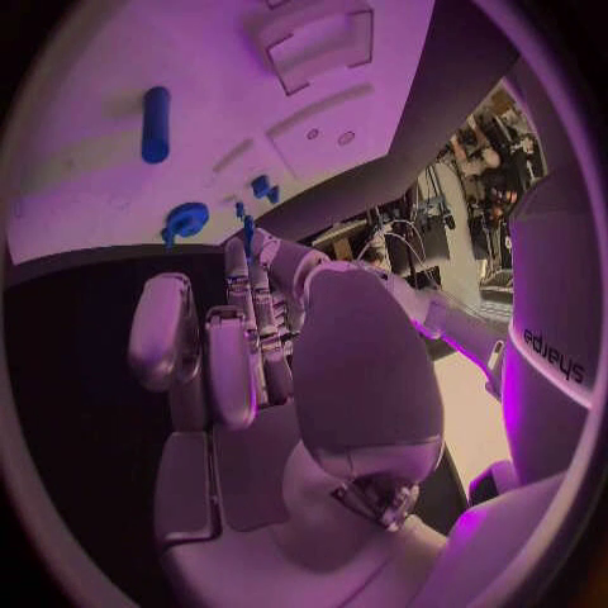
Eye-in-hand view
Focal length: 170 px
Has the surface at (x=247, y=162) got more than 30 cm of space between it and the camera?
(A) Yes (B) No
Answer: B
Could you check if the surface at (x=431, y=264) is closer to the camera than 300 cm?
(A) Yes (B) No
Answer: A
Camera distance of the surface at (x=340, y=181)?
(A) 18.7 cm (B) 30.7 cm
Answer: B
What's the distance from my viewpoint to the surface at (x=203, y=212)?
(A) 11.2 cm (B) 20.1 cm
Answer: B
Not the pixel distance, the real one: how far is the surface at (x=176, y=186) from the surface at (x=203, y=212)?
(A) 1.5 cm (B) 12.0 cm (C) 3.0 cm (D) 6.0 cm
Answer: D
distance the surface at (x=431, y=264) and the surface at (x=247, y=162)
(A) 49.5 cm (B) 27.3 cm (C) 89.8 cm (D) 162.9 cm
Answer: D
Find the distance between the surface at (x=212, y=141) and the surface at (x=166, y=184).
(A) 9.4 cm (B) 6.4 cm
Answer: B
